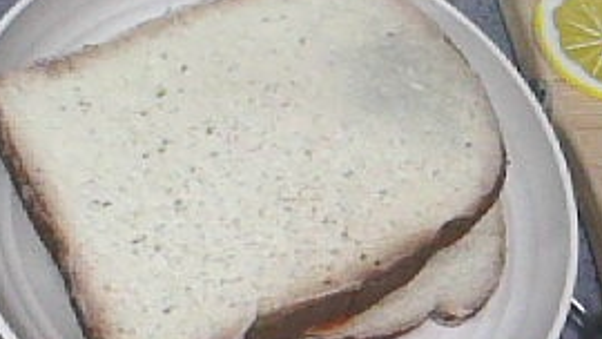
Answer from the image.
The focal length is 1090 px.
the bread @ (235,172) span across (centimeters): 13.7
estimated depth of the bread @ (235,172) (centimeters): 30.8
